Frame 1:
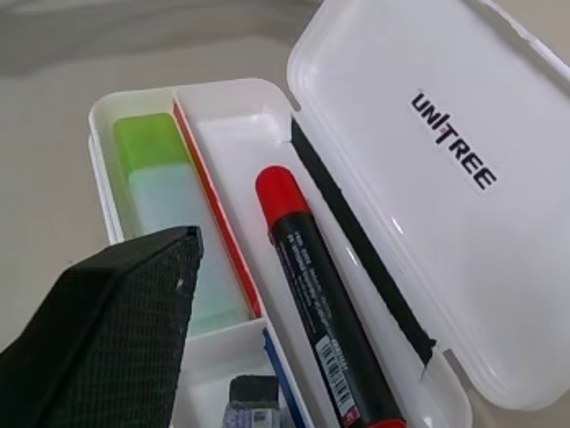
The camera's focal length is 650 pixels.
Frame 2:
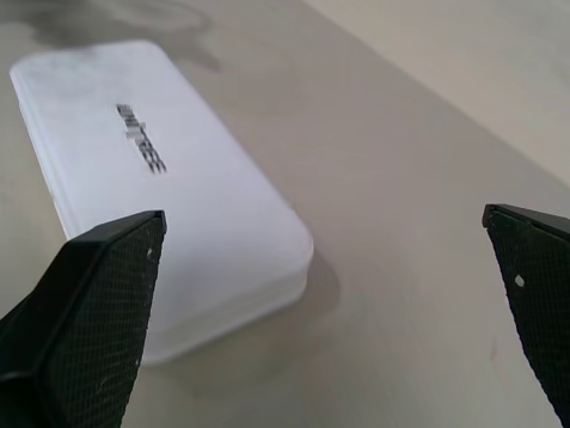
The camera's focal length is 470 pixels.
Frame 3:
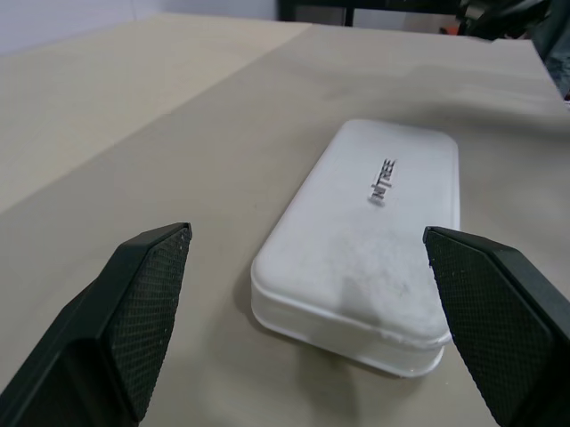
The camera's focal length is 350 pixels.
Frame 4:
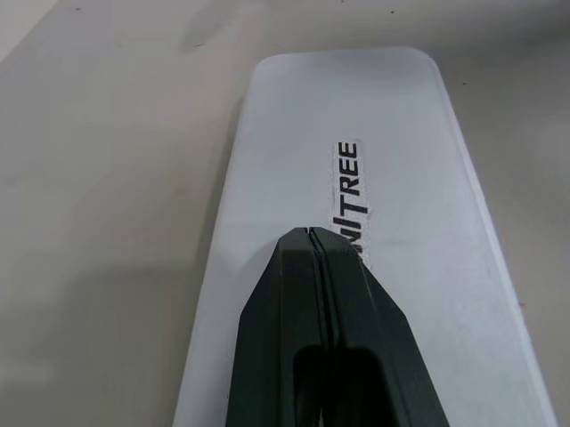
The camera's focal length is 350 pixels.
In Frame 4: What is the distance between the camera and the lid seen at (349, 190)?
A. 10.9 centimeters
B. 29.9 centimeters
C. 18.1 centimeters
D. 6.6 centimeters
A
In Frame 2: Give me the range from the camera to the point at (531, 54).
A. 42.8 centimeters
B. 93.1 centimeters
A
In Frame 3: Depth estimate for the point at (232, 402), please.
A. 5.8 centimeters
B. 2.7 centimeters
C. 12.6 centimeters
C
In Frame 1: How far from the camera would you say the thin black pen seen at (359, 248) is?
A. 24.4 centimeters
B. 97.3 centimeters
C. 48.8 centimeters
A
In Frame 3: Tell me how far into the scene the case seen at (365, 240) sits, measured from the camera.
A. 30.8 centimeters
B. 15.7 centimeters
B
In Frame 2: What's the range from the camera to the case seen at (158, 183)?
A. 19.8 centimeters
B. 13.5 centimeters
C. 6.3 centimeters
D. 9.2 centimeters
A
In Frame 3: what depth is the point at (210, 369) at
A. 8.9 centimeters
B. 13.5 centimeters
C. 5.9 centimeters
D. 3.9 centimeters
B
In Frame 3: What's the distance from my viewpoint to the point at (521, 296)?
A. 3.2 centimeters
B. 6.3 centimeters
B
